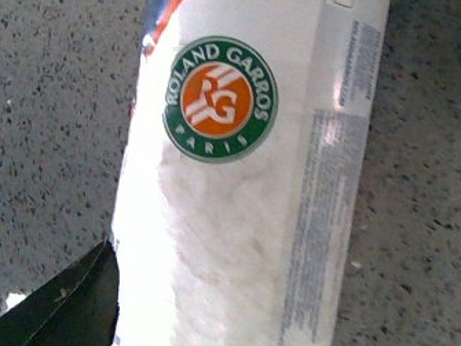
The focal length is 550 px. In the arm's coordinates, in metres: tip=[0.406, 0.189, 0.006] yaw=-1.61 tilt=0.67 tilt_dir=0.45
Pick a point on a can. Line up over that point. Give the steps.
Can: at (251, 188)
Going straight down, the gripper lands at: (408, 218)
Error right in the picture ≈ -0.028 m
Error up in the picture ≈ 0.011 m
Picture right, in the arm's axes = (cos(yaw), sin(yaw)) = (cos(-1.61), sin(-1.61)) = (-0.039, -0.999)
Picture up, in the arm's axes = (-sin(yaw), cos(yaw)) = (0.999, -0.039)
Move = error right * picture right + error up * picture up = -0.028 * (-0.039, -0.999) + 0.011 * (0.999, -0.039) = (0.012, 0.028) m
Goal = tip + move = (0.406, 0.189) + (0.012, 0.028) = (0.418, 0.217) m
Distance to move = sqrt(0.012^2 + 0.028^2) = 0.030 m
Lined up before moving (within 0.02 m)? 0.030 >= 0.02, so no
